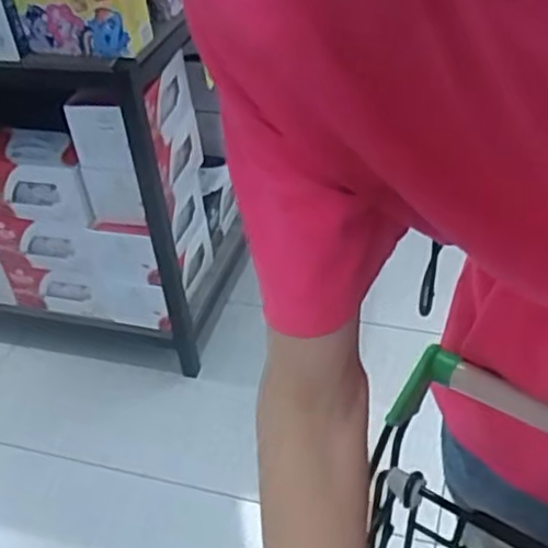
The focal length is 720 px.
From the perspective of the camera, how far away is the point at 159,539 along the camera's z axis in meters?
1.486

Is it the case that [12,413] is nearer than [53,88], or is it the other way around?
[53,88]

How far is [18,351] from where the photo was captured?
202.4 centimetres

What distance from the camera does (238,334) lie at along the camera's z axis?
2.000 meters

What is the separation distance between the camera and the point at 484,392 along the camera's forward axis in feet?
2.023

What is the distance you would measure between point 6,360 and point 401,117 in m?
1.879

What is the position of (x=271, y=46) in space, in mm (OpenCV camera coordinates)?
(-1, -99, 317)

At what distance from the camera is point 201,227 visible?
1.833 m

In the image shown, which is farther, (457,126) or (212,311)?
(212,311)

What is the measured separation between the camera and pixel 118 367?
1921mm

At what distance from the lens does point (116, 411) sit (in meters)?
1.862

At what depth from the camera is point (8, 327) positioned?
196.0cm

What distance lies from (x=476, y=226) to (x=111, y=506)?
136.5cm

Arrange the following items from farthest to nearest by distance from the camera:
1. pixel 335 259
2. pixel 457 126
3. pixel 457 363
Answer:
pixel 457 363 > pixel 335 259 > pixel 457 126

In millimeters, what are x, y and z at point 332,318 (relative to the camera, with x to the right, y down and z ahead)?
(33, 25, 404)

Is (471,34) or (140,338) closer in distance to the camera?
(471,34)

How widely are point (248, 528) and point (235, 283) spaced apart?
748 mm

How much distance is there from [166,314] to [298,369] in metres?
1.266

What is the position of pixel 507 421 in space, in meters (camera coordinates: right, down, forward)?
(0.205, 0.129, 0.632)

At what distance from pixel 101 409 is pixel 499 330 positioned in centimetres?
147.4

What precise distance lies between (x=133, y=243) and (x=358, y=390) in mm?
1219

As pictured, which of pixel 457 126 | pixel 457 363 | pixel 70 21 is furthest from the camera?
pixel 70 21

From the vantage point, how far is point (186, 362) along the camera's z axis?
1.786 meters
